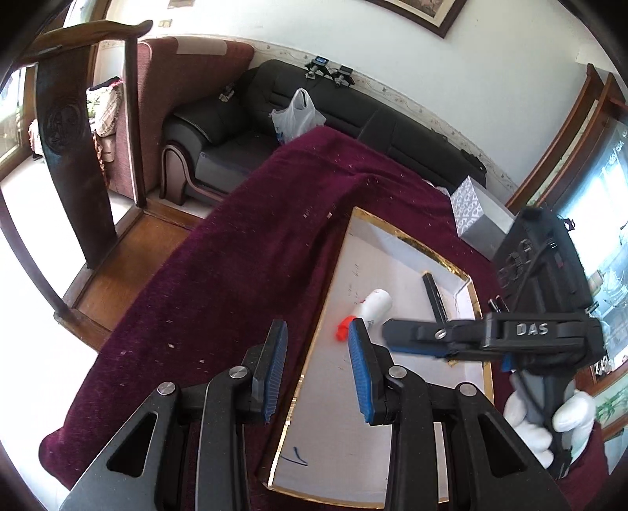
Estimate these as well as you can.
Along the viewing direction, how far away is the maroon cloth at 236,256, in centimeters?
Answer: 22.0 centimeters.
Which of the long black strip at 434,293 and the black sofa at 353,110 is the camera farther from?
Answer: I'd go with the black sofa.
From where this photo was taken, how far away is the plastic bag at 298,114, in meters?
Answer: About 1.058 meters from the camera.
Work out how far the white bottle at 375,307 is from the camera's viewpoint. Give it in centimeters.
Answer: Around 23.2 centimeters.
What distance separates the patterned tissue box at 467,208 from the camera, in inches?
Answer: Its depth is about 20.1 inches.
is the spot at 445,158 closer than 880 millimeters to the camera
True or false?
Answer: False.
